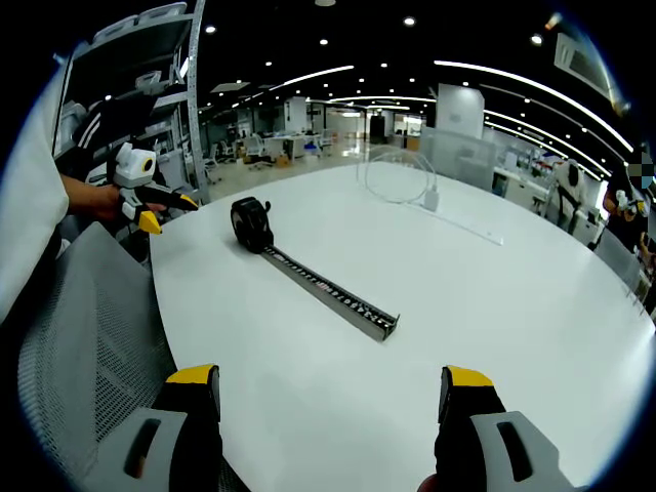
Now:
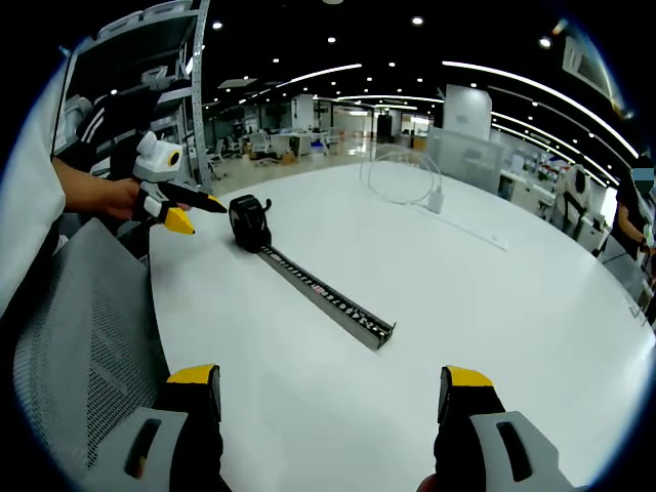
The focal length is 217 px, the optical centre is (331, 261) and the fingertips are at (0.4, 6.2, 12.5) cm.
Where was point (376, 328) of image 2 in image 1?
[381, 320]
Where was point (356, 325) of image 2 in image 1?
[361, 319]
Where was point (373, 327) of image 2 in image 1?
[378, 320]
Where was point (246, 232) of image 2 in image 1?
[249, 233]
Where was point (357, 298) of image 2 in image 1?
[360, 294]
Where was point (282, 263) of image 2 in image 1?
[285, 263]
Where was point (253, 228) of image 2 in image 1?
[256, 229]
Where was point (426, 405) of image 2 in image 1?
[427, 403]
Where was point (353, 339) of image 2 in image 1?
[357, 333]
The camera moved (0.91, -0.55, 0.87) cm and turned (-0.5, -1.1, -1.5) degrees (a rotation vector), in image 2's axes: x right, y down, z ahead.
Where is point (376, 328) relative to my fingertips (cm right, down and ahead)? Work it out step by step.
Same point in image 1: (381, 320)
Lens distortion: small
Without the rotation = (381, 320) rotated by (0.5, 1.1, 1.5) degrees = (384, 320)
Disparity in x = 384 - 376 = 8 px, too small to triangulate
Depth: about 20.7 cm
Right of the camera: about 4.5 cm
Down from the camera: about 6.7 cm
Offset = (right, down, depth) - fingertips = (4.5, 6.7, 20.7) - (0.4, 6.2, 12.5) = (4.1, 0.5, 8.2) cm
Between the fingers? no
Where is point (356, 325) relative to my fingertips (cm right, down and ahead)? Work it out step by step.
Same point in image 1: (361, 319)
Lens distortion: small
Without the rotation = (361, 319) rotated by (0.5, 1.1, 1.5) degrees = (364, 318)
Disparity in x = 364 - 356 = 8 px, too small to triangulate
Depth: about 21.6 cm
Right of the camera: about 2.6 cm
Down from the camera: about 6.6 cm
Offset = (right, down, depth) - fingertips = (2.6, 6.6, 21.6) - (0.4, 6.2, 12.5) = (2.2, 0.4, 9.1) cm
Between the fingers? no
